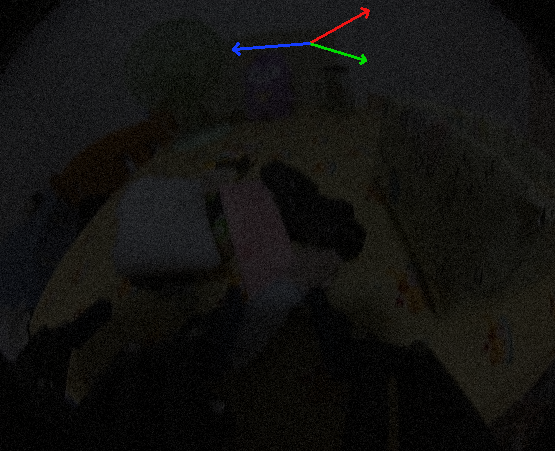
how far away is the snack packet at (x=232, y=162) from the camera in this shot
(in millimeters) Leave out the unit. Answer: 253
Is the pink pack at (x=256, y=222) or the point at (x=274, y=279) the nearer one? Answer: point at (x=274, y=279)
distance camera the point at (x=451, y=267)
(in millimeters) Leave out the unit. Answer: 81
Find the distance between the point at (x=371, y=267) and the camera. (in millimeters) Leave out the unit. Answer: 138
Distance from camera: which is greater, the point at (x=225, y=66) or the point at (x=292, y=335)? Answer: point at (x=225, y=66)
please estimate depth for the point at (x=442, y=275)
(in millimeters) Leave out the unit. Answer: 90
